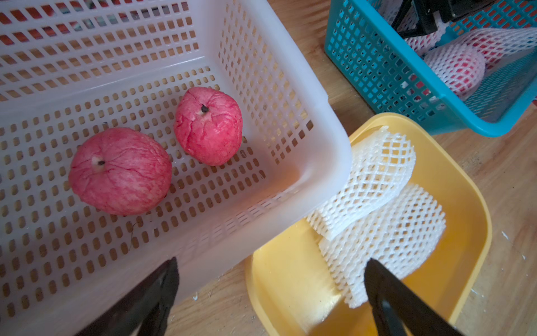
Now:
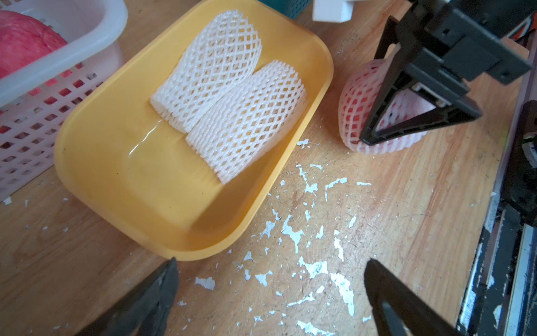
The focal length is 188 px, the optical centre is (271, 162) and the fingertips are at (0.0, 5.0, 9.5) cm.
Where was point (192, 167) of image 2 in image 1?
[315, 267]
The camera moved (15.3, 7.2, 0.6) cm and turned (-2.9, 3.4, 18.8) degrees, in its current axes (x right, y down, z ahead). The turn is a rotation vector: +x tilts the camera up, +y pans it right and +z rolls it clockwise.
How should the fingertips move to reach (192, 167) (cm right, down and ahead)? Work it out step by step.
Match in image 1: (315, 267)
Lens distortion: small
With the camera's turn undone = (315, 267) rotated by (2.9, -3.4, -18.8) degrees = (331, 236)
Disparity in x = 331 − 192 = 139 px
Pixels from centre = 331 − 271 = 60 px
Depth = (focal length × move right − pixels from centre × move ahead) ÷ disparity = (188 × 15.3 − 60 × 0.6) ÷ 139 = (2876.4 − 36) ÷ 139 = 2840.4 ÷ 139 = 20.4 cm
Right of the camera = (x − centre x) × depth ÷ focal length = (192 − 271) × 20.4 ÷ 188 = -8.6 cm
Down from the camera = (y − centre y) × depth ÷ focal length = (167 − 162) × 20.4 ÷ 188 = 0.5 cm
From the fingertips = (right, down, depth) − fingertips = (-8.6, 0.5, 20.4) − (0.0, 5.0, 9.5) = (-8.6, -4.5, 10.9) cm
Between the fingers? no
